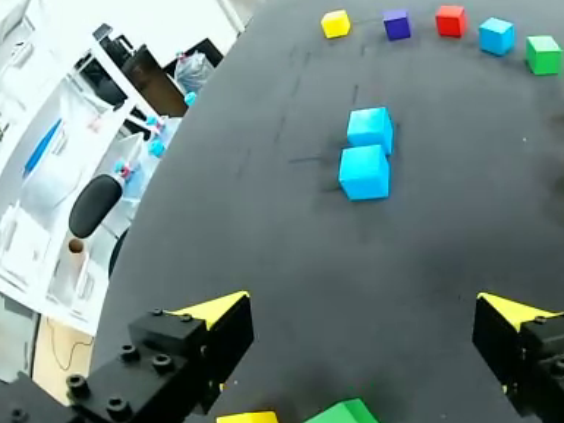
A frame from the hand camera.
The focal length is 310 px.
(1) I'm wondering how far the spot at pixel [557, 199] is from the spot at pixel [469, 2].
1. 0.175 metres
2. 0.347 metres
Solution: 2
(2) Please report the distance between the lens and the spot at pixel [557, 199].
1. 0.149 metres
2. 0.046 metres
3. 0.082 metres
Solution: 1
(3) What's the z-distance of the spot at pixel [469, 2] from the camera?
1. 0.598 metres
2. 1.164 metres
3. 0.158 metres
4. 0.307 metres
Solution: 4
(4) What distance is there between the spot at pixel [454, 202] and the spot at pixel [240, 53]?
1. 0.223 metres
2. 0.488 metres
3. 0.330 metres
4. 0.721 metres
Solution: 2
